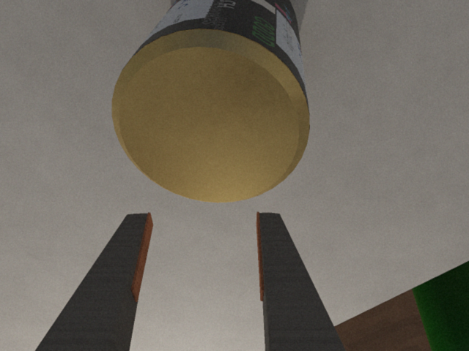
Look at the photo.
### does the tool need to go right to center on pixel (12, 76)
No

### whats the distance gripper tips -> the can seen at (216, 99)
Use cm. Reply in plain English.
Straight-line range from the fingertips to the can seen at (216, 99): 4.1 cm.

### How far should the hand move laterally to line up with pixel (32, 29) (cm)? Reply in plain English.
Measured sideways from the fingers, the position of pixel (32, 29) is 11.5 cm to the left.

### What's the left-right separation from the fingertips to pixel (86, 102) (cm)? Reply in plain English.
To line the gripper up with pixel (86, 102), it needs to move 9.3 cm to the left.

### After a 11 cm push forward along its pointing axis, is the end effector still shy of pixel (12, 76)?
Yes

